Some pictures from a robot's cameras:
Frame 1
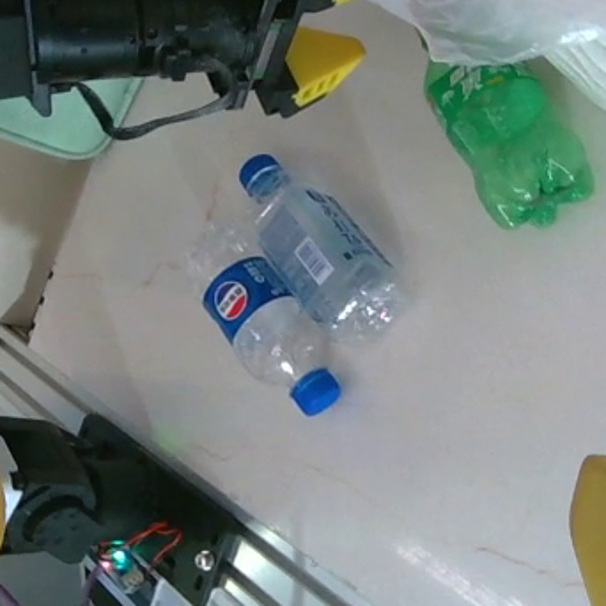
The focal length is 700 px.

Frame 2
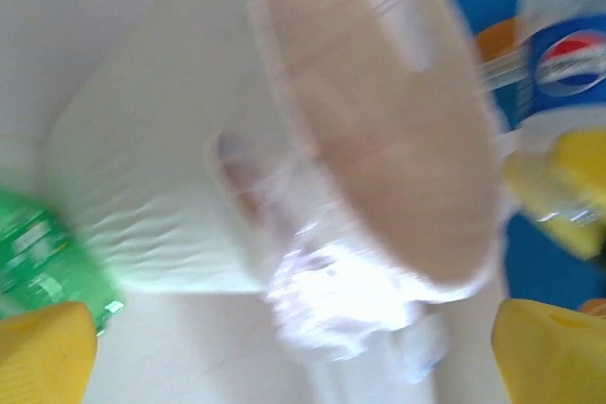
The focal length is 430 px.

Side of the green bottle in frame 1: right.
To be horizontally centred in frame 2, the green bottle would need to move right.
